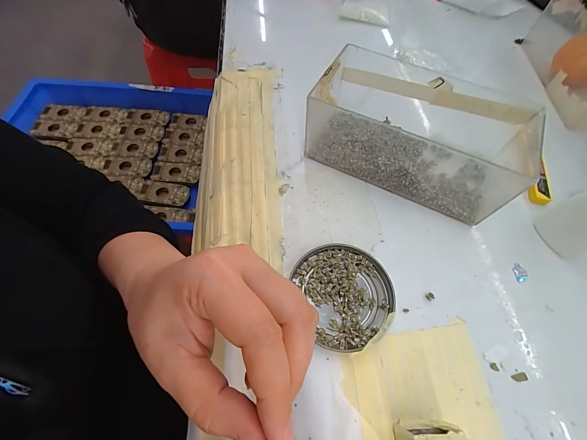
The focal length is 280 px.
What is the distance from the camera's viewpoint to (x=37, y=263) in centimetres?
17.4

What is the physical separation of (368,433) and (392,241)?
140 mm

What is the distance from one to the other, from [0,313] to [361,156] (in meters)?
0.276

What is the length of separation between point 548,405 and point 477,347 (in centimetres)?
5.2

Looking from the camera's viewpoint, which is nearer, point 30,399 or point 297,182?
point 30,399

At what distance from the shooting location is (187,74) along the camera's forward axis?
95.7 cm

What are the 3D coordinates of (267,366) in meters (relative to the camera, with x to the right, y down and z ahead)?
(-0.010, 0.057, 0.110)

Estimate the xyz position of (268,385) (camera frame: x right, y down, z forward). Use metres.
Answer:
(-0.010, 0.064, 0.109)

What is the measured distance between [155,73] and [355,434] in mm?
1146

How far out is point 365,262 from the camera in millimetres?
231

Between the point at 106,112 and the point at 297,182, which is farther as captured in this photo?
the point at 106,112

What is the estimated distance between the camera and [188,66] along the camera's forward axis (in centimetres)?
90.7

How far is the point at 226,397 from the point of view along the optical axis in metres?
0.119

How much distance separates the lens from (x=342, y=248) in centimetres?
23.5

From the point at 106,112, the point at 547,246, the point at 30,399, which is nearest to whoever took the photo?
the point at 30,399

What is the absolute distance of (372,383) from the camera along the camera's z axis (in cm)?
19.3

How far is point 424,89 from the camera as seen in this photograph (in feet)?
0.865

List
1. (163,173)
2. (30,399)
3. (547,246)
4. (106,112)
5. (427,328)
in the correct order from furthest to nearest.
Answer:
(106,112) > (163,173) > (547,246) > (427,328) > (30,399)

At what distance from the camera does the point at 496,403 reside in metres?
0.191

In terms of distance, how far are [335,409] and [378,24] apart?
1.592ft

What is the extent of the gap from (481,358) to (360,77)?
267 millimetres

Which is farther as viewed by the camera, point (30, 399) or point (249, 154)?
point (249, 154)

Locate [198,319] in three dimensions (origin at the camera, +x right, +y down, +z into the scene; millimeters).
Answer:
(-45, 47, 133)
